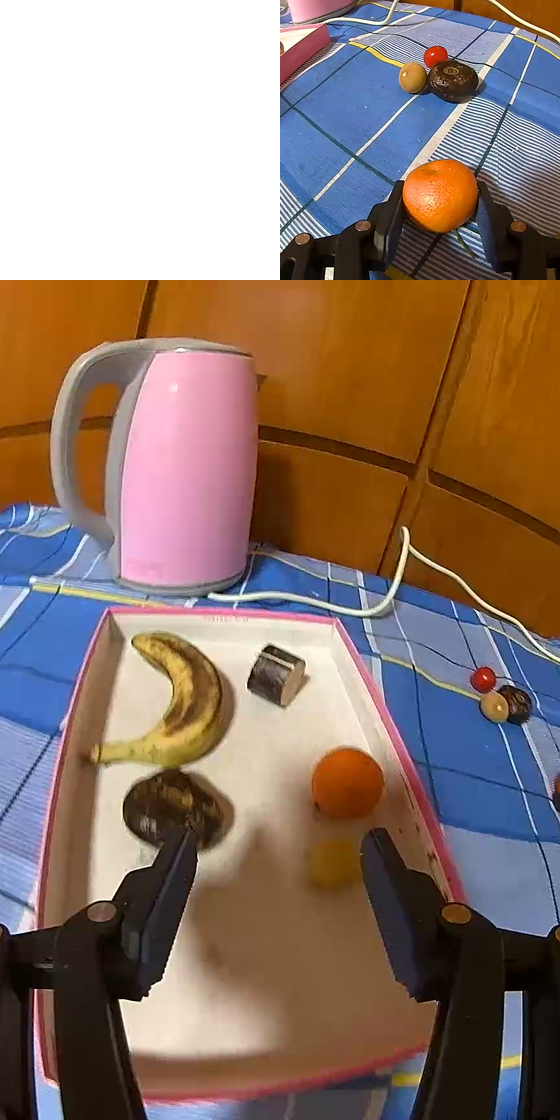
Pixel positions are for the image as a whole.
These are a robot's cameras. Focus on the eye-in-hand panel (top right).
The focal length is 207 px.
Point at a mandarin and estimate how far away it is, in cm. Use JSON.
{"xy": [439, 194], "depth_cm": 9.3}
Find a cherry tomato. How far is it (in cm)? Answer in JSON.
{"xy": [435, 56], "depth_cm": 19.4}
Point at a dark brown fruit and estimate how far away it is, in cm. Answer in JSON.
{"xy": [452, 80], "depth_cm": 16.7}
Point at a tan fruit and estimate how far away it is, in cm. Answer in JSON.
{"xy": [412, 77], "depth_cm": 17.1}
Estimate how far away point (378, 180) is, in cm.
12.6
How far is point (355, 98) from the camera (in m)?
0.172
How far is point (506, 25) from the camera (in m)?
0.297
